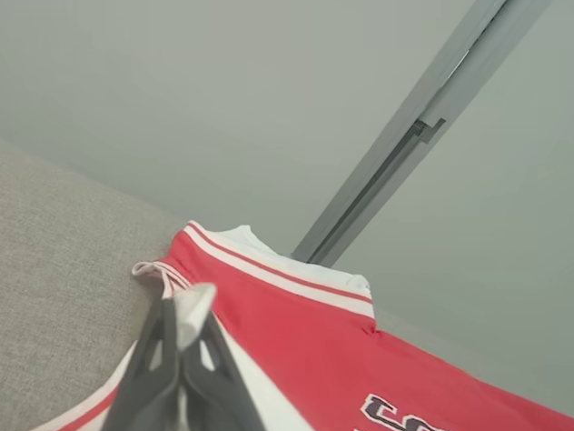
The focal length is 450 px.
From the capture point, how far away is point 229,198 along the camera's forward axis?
656mm

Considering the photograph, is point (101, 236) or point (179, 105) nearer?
point (101, 236)

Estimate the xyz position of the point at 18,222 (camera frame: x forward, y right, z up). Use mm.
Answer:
(234, -153, -3)

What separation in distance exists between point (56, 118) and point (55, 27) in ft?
0.376

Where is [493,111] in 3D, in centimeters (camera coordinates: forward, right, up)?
(65.0, 25.9, 13.1)

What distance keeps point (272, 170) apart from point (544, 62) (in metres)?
0.353

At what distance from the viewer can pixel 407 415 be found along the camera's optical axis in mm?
277

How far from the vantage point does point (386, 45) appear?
1.929 ft

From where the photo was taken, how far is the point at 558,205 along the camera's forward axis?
0.719 metres

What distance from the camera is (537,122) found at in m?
0.662

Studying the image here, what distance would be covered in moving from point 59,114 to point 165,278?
1.456 feet

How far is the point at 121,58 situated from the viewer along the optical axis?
1.795 feet

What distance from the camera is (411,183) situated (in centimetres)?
68.7

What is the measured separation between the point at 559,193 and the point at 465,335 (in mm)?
267

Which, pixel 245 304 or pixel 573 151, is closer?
pixel 245 304

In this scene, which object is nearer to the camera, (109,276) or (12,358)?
(12,358)

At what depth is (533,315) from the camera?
0.810 m

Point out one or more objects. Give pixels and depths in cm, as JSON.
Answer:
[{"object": "garment", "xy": [425, 387], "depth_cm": 31.9}, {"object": "grey metal post", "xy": [425, 115], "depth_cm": 64.4}]
